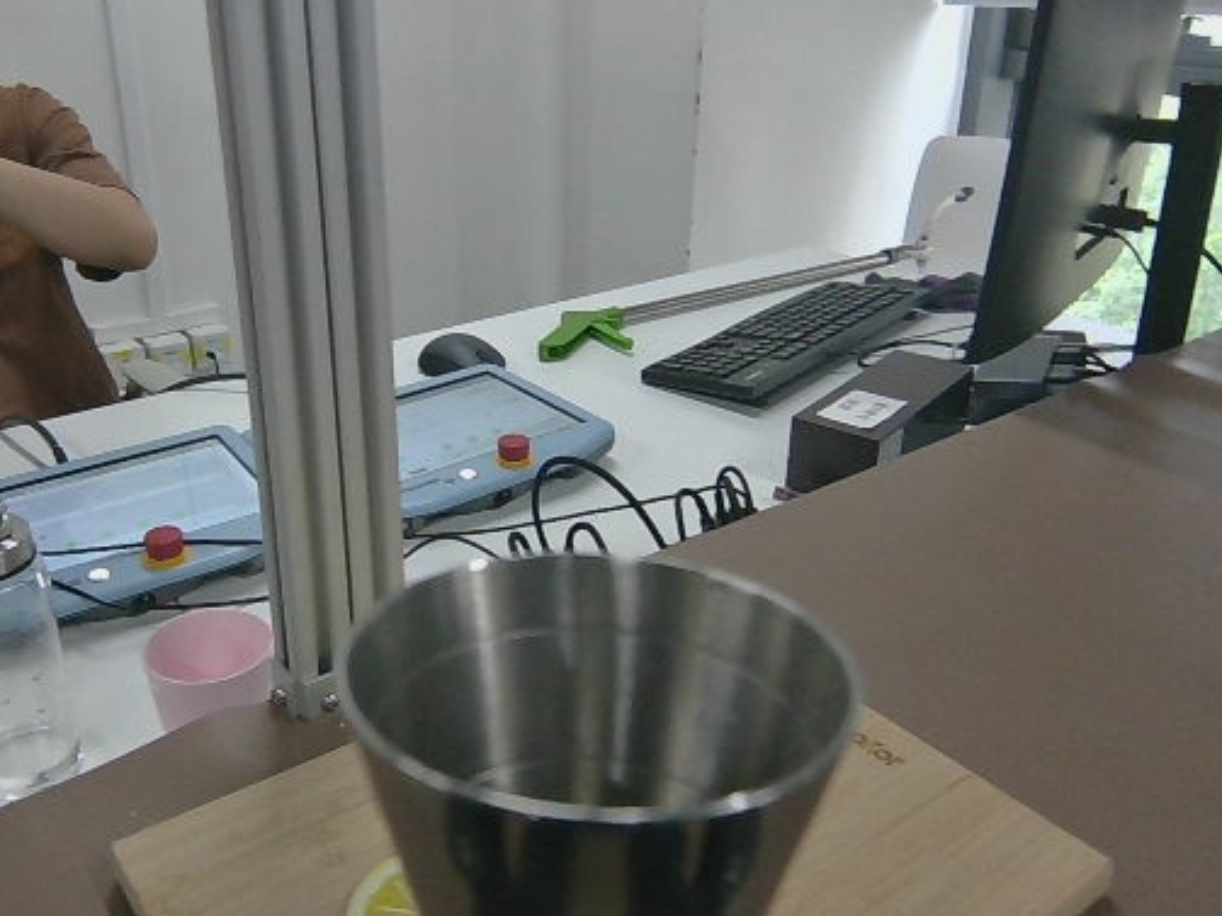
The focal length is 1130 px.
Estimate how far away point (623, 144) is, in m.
2.48
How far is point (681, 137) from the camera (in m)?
2.35
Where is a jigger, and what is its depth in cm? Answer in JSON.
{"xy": [603, 742], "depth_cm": 18.2}
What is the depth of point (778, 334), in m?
1.31
